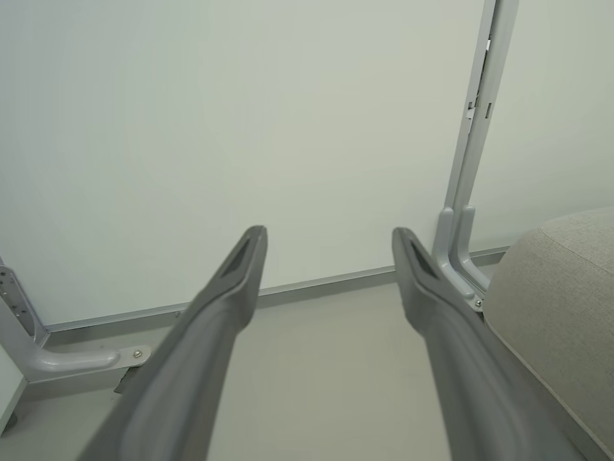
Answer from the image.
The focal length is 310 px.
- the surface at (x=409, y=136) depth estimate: 64.4 centimetres.
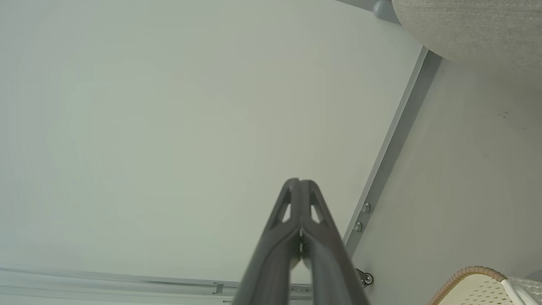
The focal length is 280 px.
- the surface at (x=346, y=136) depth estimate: 74.6 centimetres.
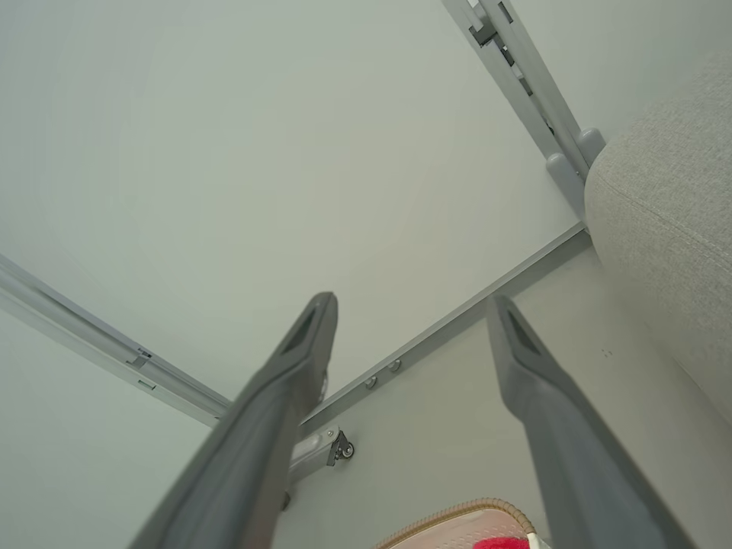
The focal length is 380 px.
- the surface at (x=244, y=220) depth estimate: 72.6 centimetres.
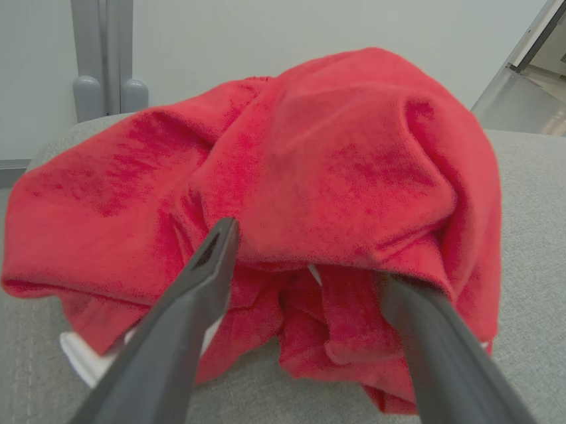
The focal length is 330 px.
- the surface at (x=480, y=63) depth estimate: 78.4 centimetres.
